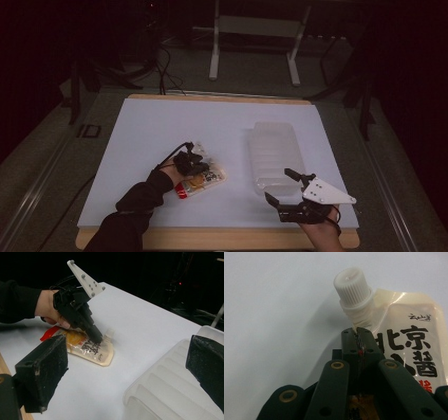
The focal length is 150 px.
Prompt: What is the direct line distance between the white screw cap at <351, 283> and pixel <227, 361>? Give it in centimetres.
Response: About 10.5 centimetres

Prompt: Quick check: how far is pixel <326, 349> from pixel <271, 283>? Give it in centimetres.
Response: About 7.8 centimetres

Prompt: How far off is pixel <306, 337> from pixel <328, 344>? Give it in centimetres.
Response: About 1.8 centimetres

